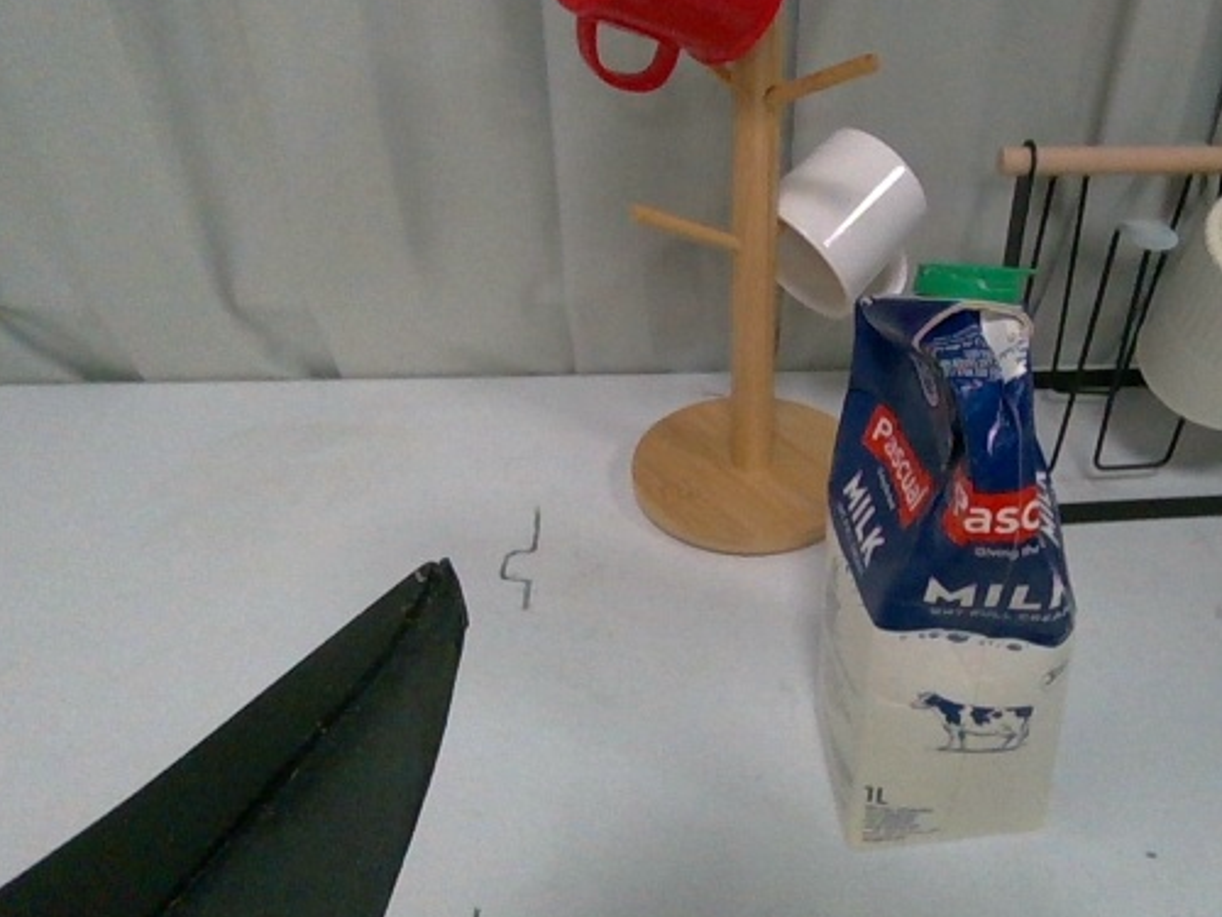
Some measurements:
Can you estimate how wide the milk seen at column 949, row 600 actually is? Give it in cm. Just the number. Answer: 8.1
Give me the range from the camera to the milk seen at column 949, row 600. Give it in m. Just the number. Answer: 0.288
